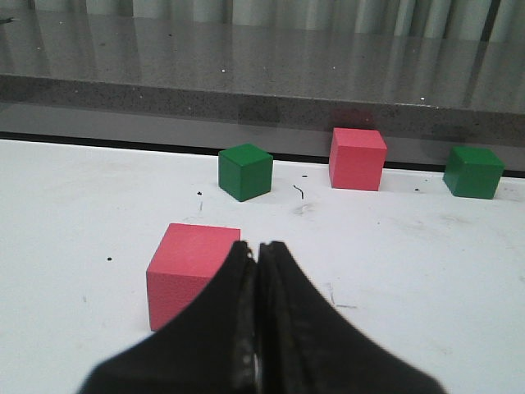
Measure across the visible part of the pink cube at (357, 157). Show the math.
Actual size ≈ 8.1 cm
Edges: (355, 189), (360, 128)
Size in pixels = √((360 − 355)² + (189 − 128)²) = 61 px
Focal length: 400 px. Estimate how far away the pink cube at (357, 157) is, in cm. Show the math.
Depth = focal length × actual size / size in pixels = 400 × 8.1 / 61 = 53.1 cm
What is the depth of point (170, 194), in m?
0.484
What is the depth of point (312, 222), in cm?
44.7
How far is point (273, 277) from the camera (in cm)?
9.9
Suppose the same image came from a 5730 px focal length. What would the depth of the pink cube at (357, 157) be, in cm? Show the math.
Depth = focal length × actual size / size in pixels = 5730 × 8.1 / 61 = 760.9 cm
